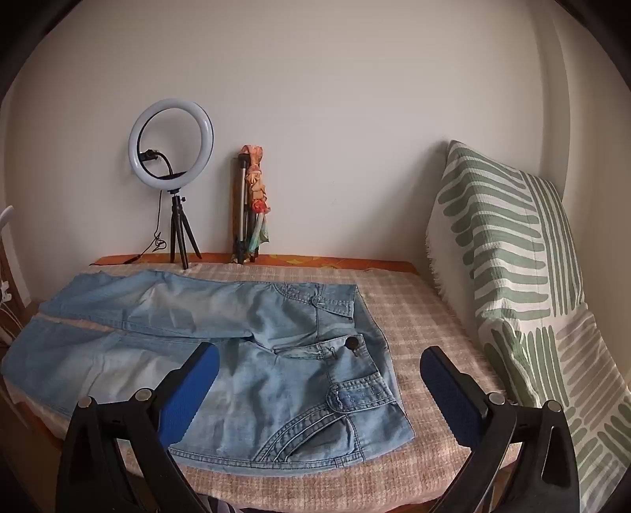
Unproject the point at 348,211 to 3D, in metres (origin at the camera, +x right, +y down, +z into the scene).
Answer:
(0.086, -0.172, 0.684)

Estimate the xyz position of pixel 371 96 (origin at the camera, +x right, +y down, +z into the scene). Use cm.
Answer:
(14.3, -46.9, 52.1)

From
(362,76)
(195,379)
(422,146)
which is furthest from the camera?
(422,146)

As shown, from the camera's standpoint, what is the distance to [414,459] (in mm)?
226

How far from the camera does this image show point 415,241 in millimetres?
739

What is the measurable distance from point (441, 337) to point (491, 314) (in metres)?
0.13

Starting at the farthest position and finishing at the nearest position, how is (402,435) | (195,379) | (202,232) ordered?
(202,232) > (402,435) > (195,379)

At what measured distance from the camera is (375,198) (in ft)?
2.19

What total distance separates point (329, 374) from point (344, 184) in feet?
1.65

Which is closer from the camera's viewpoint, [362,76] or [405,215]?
[362,76]

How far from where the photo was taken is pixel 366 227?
0.71 metres

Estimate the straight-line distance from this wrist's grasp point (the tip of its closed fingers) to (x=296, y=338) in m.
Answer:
0.28

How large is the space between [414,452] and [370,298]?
36.6cm

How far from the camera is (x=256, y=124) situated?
54.7 centimetres

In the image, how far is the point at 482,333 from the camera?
1.410 ft

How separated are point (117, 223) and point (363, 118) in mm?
879

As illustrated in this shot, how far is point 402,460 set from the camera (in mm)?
228

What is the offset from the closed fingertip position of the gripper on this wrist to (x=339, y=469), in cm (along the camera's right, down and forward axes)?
(2.4, 20.1, 9.2)

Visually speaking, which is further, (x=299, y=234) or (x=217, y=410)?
(x=299, y=234)

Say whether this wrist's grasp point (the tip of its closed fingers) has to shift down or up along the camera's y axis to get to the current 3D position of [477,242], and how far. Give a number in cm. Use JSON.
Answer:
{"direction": "up", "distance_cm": 10.6}

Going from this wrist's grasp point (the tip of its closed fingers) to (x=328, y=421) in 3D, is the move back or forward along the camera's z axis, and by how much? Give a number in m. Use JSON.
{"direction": "forward", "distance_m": 0.139}

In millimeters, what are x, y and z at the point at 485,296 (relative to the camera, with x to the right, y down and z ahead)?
(370, 56, 447)

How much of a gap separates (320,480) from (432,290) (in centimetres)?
53.9

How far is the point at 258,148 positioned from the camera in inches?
21.92

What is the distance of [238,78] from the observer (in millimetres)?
472

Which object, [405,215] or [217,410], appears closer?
[217,410]

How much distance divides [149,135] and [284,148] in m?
0.42
